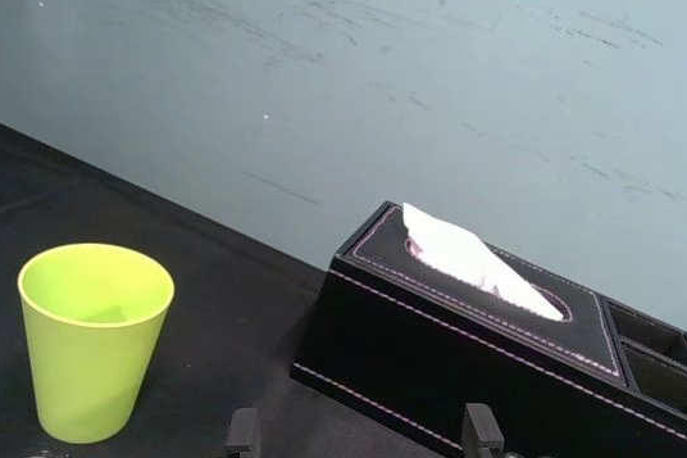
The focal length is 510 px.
Operator: distance from camera to the yellow-green cup (centimeters)?
Robot: 20.4 centimetres
Operator: In this image, is the yellow-green cup narrower than 2 centimetres?
Robot: no
Operator: Let me know the length of the yellow-green cup. [centimeters]
Robot: 9.6 centimetres
